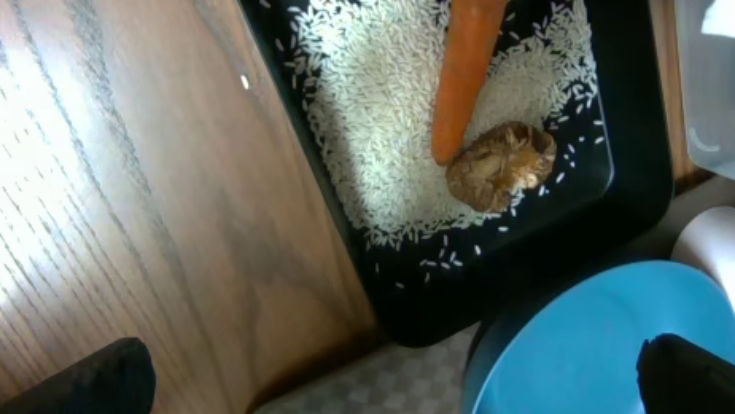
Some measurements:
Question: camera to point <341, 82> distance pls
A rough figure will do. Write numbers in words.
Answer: Twenty-six centimetres.

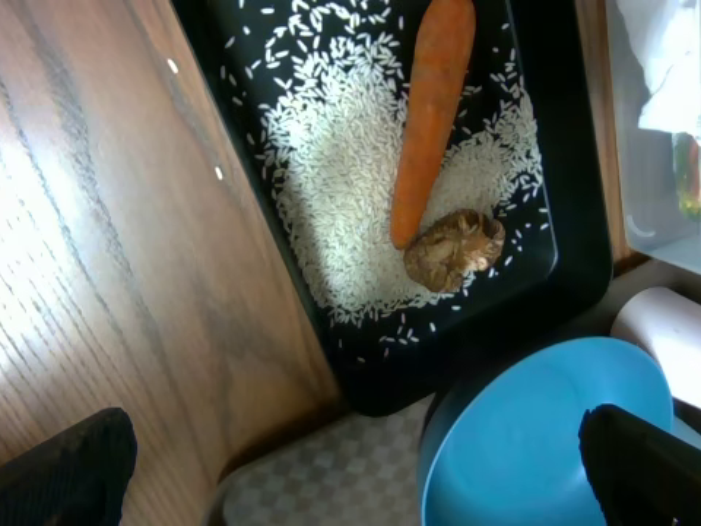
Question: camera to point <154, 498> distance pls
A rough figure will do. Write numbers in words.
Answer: Twenty-nine centimetres.

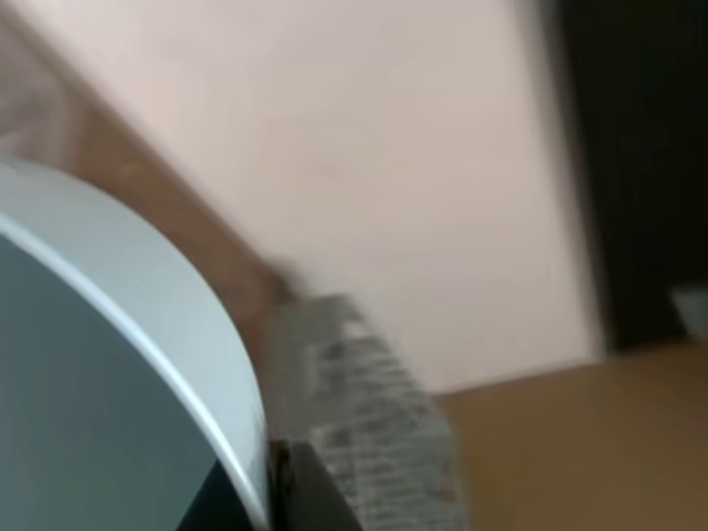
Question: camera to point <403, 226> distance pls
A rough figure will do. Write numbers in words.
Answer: Seventy-nine centimetres.

